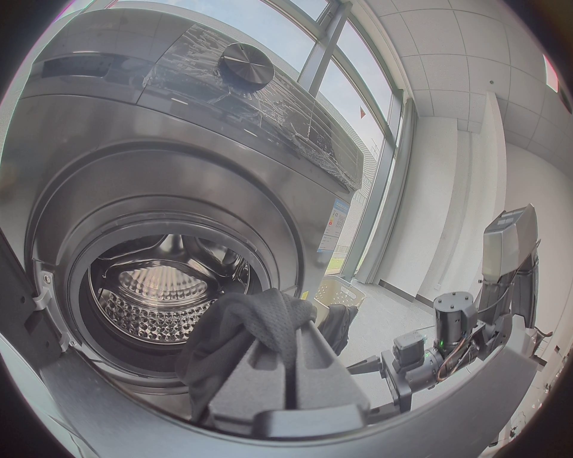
1. What's the range from the camera to the point at column 255, row 221, in meters? A rough figure will do.
0.20 meters.
2. depth from camera for the point at column 357, row 249
In meters, please. A rough figure will do.
1.83 meters.
3. Is the point at column 288, row 258 or is the point at column 267, row 89 the farther one from the camera?
The point at column 288, row 258.
4. Guess how far the point at column 397, row 170 is from the lens. In meters, please. A rough figure will do.
1.65 meters.
